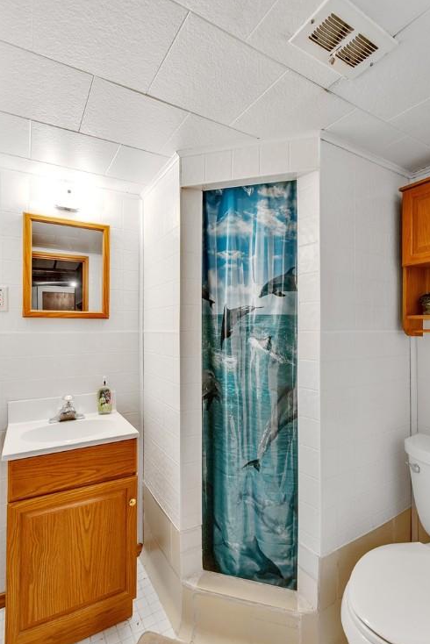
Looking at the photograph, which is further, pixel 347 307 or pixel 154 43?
pixel 347 307

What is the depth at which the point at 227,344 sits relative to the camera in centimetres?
174

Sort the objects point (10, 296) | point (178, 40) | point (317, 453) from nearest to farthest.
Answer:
point (178, 40) → point (317, 453) → point (10, 296)

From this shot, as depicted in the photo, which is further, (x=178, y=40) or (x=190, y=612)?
(x=190, y=612)

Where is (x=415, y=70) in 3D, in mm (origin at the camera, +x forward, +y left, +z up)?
(1170, -684, 858)

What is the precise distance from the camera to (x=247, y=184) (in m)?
1.69

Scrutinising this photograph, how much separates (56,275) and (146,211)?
67 centimetres

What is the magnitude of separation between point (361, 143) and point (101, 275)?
1.57 metres

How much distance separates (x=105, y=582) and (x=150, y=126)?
6.80 ft

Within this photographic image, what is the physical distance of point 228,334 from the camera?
5.72ft

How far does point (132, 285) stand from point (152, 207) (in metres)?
0.50

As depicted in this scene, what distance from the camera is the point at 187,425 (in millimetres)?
1682

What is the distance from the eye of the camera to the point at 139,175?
6.33ft

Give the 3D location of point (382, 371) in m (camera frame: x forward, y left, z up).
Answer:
(1.78, -0.88, -0.26)

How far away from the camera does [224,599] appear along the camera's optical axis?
1543mm

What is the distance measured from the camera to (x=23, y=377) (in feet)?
6.06

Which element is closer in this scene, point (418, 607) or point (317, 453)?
point (418, 607)

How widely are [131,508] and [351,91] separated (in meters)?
2.02

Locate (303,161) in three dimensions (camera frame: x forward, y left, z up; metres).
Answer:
(1.54, -0.40, 0.73)

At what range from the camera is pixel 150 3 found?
2.97ft

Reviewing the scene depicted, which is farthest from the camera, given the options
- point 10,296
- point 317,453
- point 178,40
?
point 10,296

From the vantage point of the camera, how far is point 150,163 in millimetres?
1788

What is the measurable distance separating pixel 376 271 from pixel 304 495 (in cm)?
116
